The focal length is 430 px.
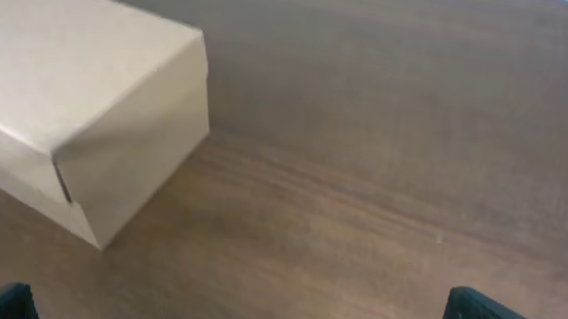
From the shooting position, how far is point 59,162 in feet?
0.681

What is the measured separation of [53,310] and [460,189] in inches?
11.82

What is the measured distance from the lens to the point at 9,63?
244 millimetres

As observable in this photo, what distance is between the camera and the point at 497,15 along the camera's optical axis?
52.4cm

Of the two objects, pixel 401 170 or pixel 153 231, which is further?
pixel 401 170

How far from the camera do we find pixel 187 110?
310 millimetres

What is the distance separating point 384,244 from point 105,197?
7.46 inches

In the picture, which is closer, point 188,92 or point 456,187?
point 188,92

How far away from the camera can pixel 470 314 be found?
0.090 metres

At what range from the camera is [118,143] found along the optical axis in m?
0.248

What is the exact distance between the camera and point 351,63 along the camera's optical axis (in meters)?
0.440

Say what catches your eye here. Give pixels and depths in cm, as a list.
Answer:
- box [54, 104]: 22.3 cm

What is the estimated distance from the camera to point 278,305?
27.0 cm

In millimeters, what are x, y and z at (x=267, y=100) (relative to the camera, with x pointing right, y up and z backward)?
(-16, 55, -394)

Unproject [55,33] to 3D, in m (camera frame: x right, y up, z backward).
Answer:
(-0.152, 0.084, -0.268)

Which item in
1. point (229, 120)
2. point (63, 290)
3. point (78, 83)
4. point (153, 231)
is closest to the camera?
point (78, 83)

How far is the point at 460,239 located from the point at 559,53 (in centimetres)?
28.9

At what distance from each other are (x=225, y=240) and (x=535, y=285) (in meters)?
0.205
